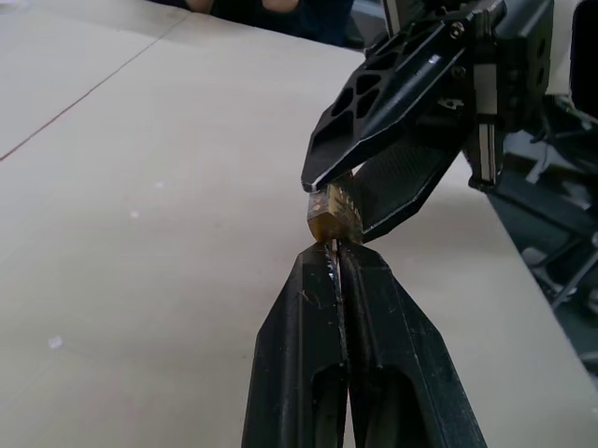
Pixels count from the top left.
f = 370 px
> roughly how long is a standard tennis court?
A tennis court is about 23.8 metres (78 feet) long.
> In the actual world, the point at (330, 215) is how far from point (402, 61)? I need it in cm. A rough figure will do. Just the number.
6
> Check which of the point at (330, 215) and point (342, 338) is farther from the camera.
point at (330, 215)
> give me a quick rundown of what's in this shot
Two black robot grippers meet over a pale tabletop, with a small gold-brown blocky object between their tips. One gripper comes up from the bottom edge and the other reaches in from the upper right. A thin reddish line runs across the table at the upper left, and the dark area off the table edge on the right is cluttered.
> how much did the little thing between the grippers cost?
Can't tell from a photo
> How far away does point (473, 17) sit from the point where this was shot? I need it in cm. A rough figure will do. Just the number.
11
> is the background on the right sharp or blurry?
Blurry
